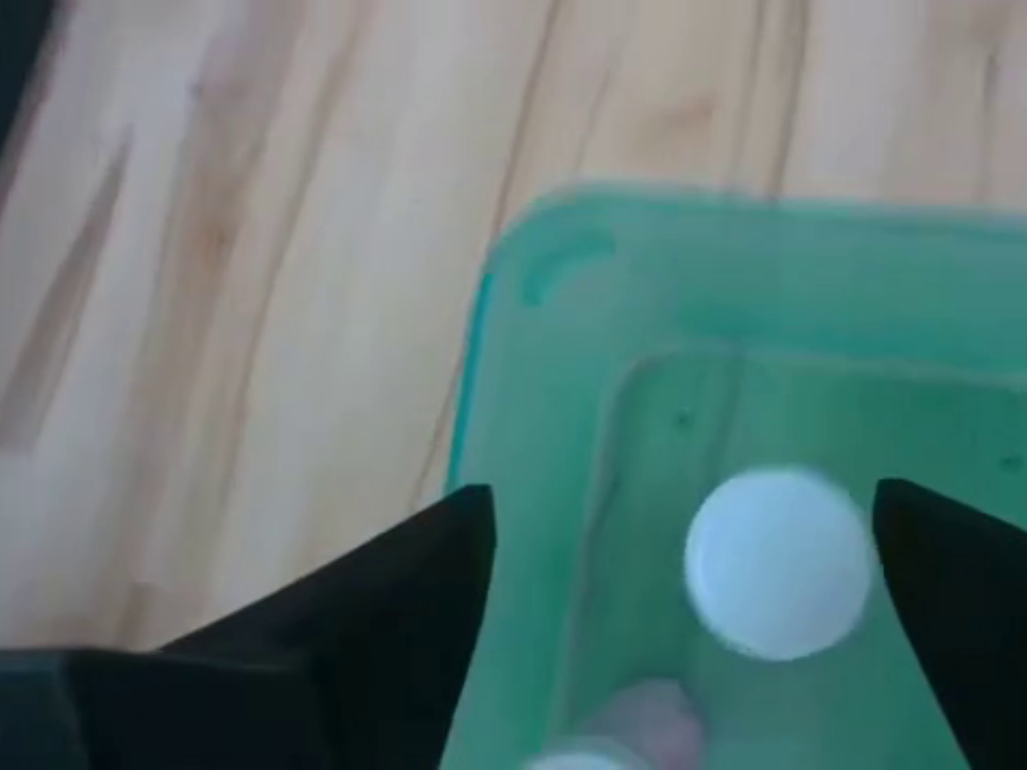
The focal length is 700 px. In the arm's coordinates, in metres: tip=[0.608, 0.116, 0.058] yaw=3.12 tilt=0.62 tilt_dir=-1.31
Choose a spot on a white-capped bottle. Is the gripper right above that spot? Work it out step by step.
White-capped bottle: pixel (779, 561)
Going straight down, the gripper lands at: (706, 528)
Offset right in the picture ≈ 0.015 m
Offset up in the picture ≈ -0.007 m
Picture right, in the arm's axes = (cos(yaw), sin(yaw)) = (cos(3.12), sin(3.12)) = (-1.000, 0.022)
Picture up, in the arm's axes = (-sin(yaw), cos(yaw)) = (-0.022, -1.000)
Move = offset right · picture right + offset up · picture up = 0.015 · (-1.000, 0.022) + (-0.007) · (-0.022, -1.000) = (-0.015, 0.007) m
New position = tip + move = (0.608, 0.116) + (-0.015, 0.007) = (0.593, 0.123) m
Length of the move = √((-0.015)² + 0.007²) = 0.017 m
Lined up (within 0.02 m)? 0.017 < 0.02, so yes
